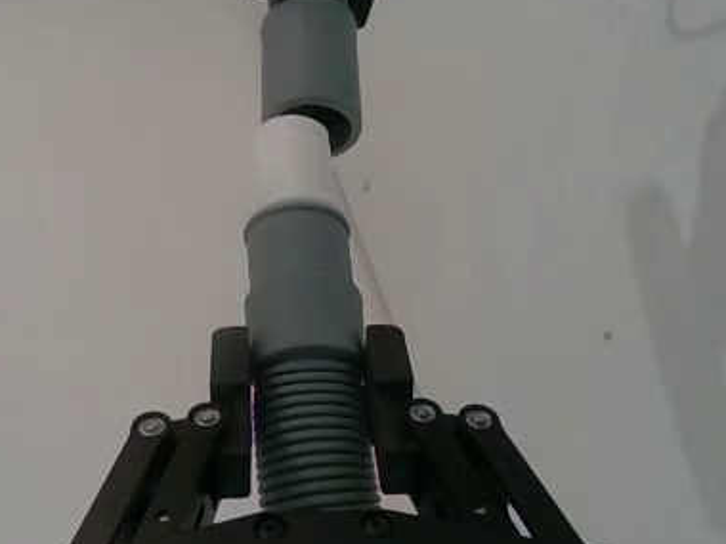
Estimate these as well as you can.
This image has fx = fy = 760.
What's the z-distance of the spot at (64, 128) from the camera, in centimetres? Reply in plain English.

Around 59.1cm.

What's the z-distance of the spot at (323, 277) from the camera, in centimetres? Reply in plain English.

Around 18.7cm.

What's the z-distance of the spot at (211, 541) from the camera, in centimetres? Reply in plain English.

Around 12.7cm.

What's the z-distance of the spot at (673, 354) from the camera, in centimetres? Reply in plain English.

Around 36.9cm.

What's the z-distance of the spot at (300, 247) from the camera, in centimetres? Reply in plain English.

Around 19.0cm.

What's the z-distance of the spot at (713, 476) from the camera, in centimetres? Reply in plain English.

Around 34.1cm.

